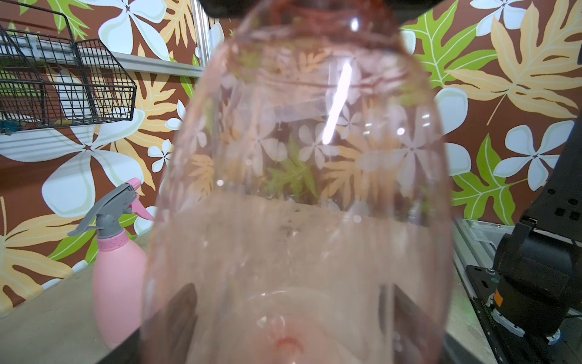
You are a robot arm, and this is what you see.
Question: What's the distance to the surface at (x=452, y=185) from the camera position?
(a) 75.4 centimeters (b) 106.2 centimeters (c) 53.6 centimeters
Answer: (c) 53.6 centimeters

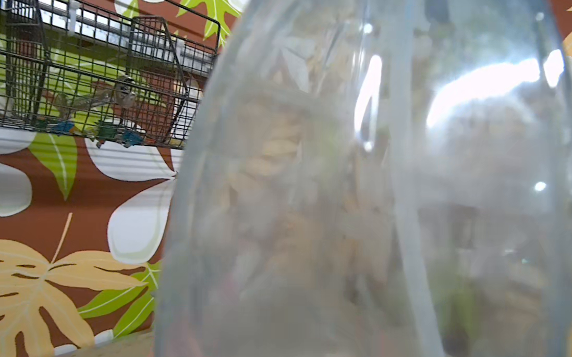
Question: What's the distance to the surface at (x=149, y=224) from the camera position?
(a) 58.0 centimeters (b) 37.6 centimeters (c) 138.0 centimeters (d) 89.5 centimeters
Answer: (a) 58.0 centimeters

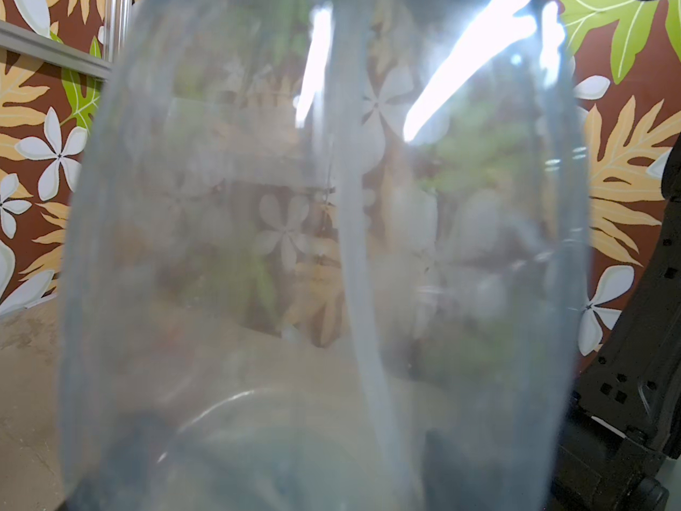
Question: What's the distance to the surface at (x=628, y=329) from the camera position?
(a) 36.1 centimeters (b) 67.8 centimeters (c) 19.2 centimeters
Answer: (a) 36.1 centimeters

